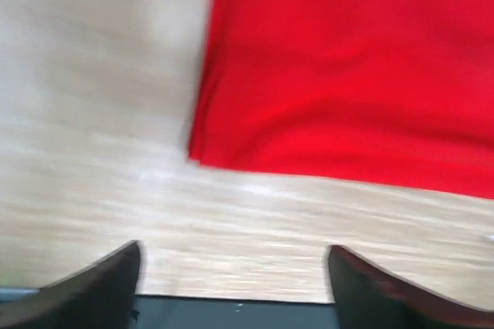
- Is the red cloth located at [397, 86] less than 30 cm away from the gripper tips or not? Return a boolean.
- True
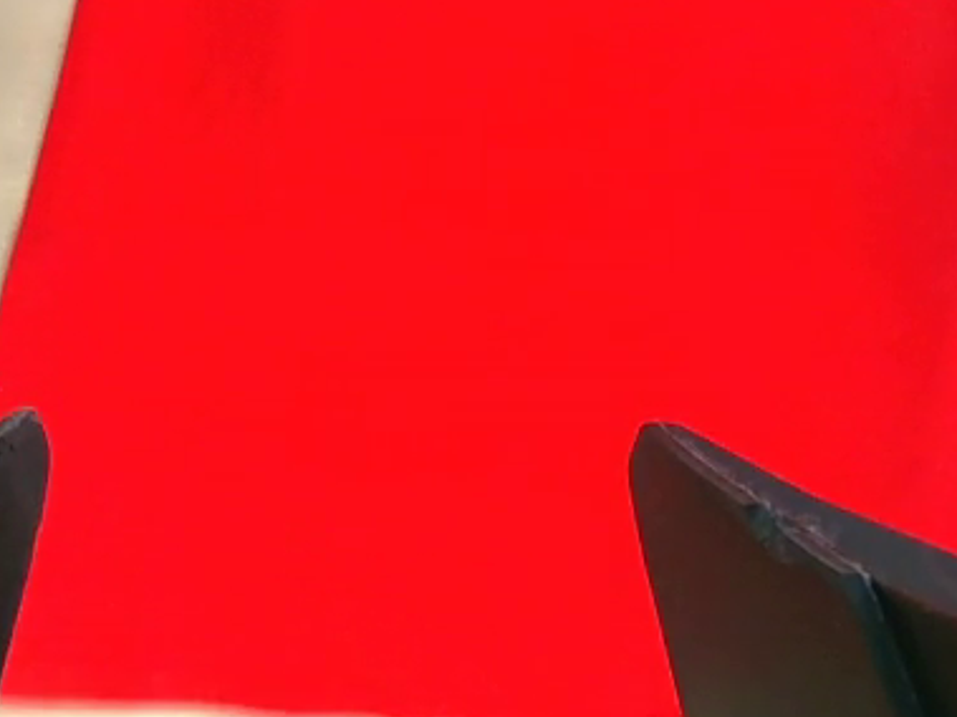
- Is the red cloth located at [559, 77] less than 10 cm away from the gripper tips or not? Return a boolean.
- False
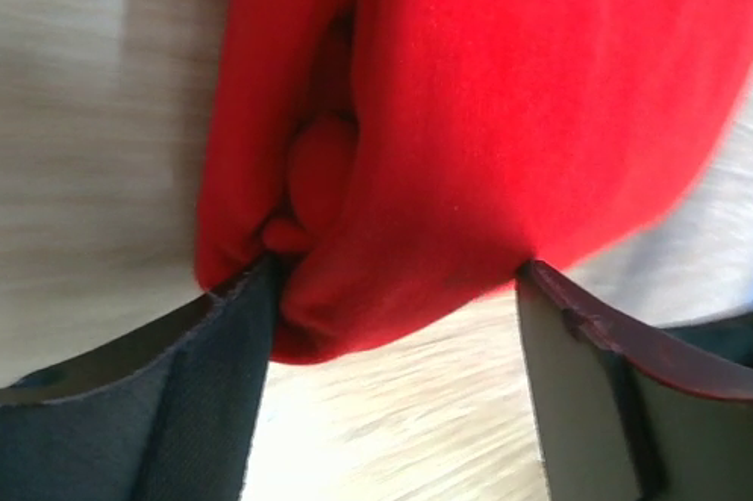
- Is the red cloth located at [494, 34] less than 8 cm away from the gripper tips or not? Return a boolean.
- True
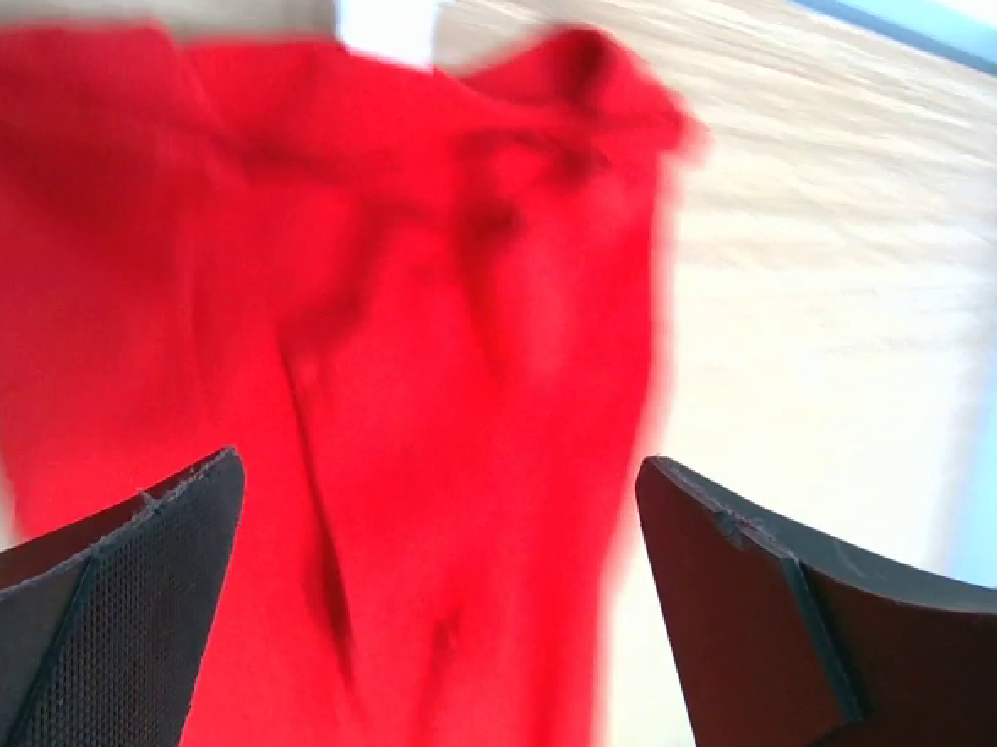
- Is the red cloth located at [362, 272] less than 30 cm away from the gripper tips or not? Return a boolean.
- True
